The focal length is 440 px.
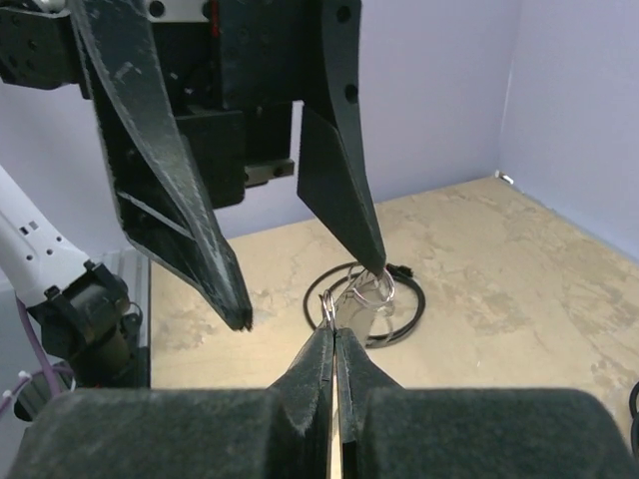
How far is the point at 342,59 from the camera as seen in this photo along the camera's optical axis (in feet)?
0.61

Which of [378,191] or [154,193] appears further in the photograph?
[378,191]

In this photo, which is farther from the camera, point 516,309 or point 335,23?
point 516,309

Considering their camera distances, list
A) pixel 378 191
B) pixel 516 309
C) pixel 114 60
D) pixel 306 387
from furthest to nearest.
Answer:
pixel 378 191
pixel 516 309
pixel 114 60
pixel 306 387

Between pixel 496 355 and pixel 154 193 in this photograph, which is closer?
pixel 154 193

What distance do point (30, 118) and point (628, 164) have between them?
2.929 ft

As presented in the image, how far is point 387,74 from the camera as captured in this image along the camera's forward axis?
30.21 inches

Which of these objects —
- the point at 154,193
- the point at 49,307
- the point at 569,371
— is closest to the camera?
the point at 154,193

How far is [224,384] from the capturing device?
524mm

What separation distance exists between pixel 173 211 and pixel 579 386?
490 millimetres

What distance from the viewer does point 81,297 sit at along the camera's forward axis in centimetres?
46.1

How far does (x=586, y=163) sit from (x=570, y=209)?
90 mm

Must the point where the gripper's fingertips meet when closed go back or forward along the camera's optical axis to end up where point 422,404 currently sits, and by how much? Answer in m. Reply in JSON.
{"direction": "back", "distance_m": 0.115}

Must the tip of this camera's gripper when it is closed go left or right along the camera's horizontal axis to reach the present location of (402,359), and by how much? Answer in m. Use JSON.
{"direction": "right", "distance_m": 0.097}

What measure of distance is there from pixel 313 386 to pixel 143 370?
532mm

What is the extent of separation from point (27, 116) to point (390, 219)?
593 mm

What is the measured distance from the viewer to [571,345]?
0.52 m

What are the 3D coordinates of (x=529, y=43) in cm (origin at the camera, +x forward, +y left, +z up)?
(77.9, -38.8, 36.2)

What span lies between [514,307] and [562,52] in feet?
1.50

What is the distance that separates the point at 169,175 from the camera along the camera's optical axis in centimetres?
14.9

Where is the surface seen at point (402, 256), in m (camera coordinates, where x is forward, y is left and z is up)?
(0.703, -0.137, -0.029)

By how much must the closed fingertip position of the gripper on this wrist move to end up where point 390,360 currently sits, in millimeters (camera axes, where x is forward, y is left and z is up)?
(378, -82, -120)

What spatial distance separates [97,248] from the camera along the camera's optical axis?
0.78 m

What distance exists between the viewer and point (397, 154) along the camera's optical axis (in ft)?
2.81

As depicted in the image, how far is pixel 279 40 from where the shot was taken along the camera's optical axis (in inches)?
7.20

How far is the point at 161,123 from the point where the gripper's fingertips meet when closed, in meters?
0.09

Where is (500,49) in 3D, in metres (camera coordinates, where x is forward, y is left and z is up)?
(0.811, -0.346, 0.363)
